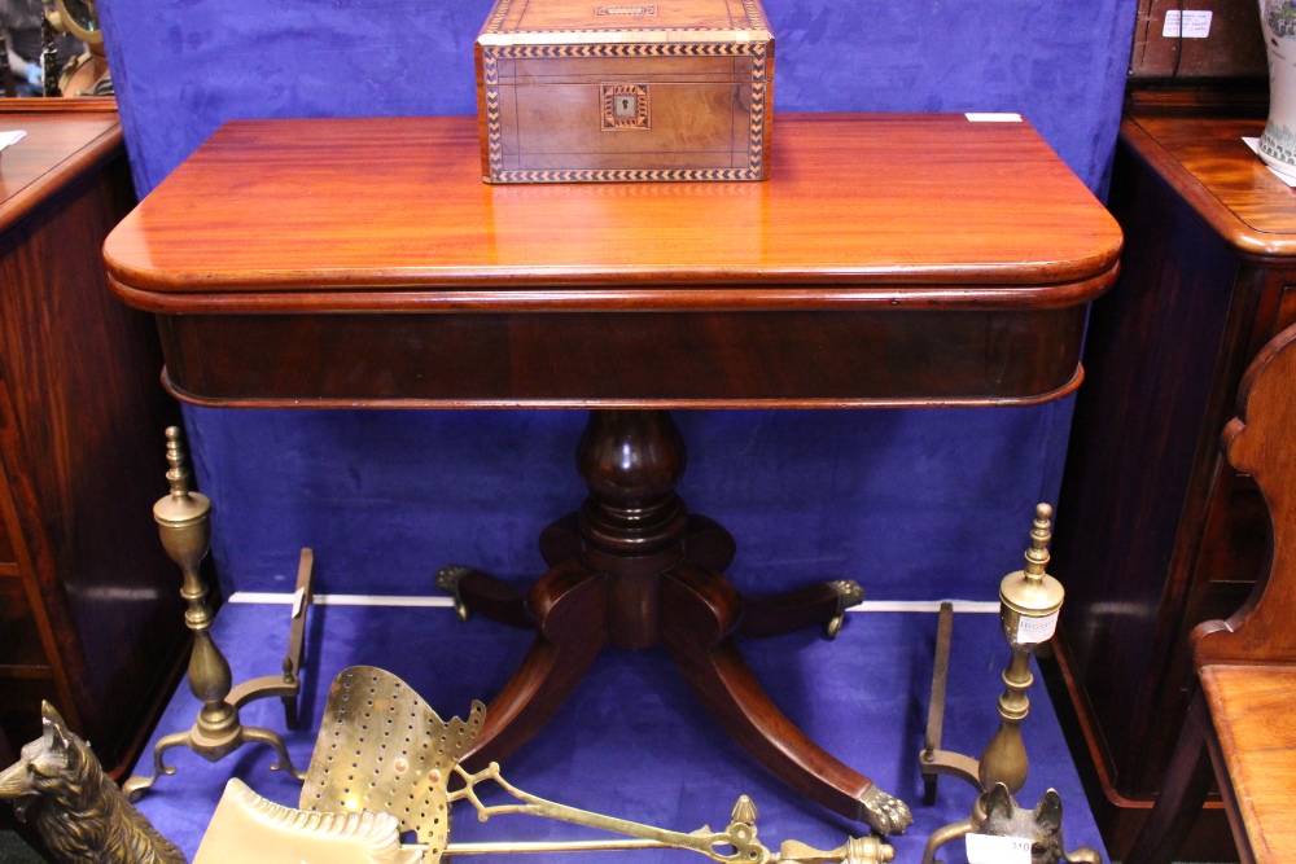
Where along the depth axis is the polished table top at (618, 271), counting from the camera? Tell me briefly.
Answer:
I'd say 5.4 ft.
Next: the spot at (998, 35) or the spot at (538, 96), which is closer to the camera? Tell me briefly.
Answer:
The spot at (538, 96).
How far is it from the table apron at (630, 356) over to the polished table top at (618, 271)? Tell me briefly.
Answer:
Looks like 0.3 ft.
